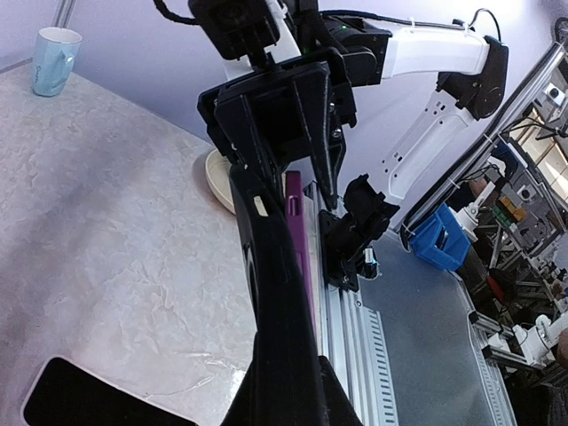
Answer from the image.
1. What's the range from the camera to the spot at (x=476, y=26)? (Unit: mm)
507
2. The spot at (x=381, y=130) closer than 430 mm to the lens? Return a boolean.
False
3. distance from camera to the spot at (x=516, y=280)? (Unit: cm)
275.9
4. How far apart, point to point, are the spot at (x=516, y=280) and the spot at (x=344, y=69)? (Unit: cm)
370.3
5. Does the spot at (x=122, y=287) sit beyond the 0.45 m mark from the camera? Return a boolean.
False
